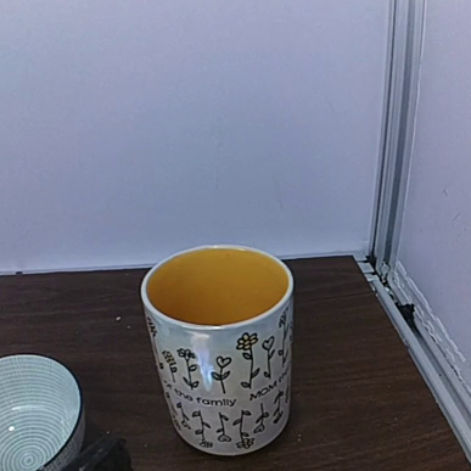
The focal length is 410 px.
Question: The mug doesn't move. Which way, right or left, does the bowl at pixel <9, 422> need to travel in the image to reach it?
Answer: right

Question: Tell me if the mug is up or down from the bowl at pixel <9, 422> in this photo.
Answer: up

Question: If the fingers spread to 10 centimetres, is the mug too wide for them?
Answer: nope

